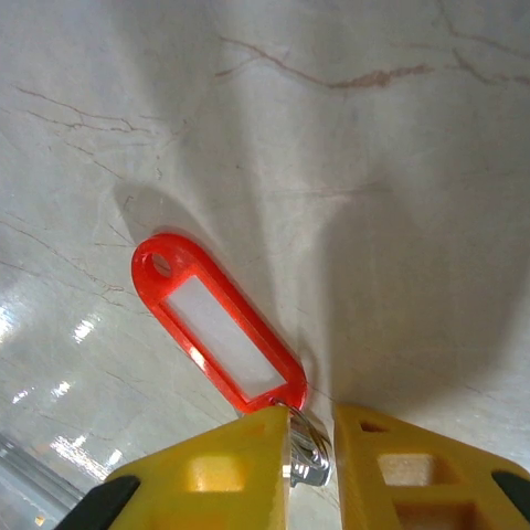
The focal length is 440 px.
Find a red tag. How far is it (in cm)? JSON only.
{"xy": [183, 287], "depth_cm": 9.3}
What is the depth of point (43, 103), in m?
0.09
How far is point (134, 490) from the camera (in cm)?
6.1
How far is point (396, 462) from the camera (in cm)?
7.2
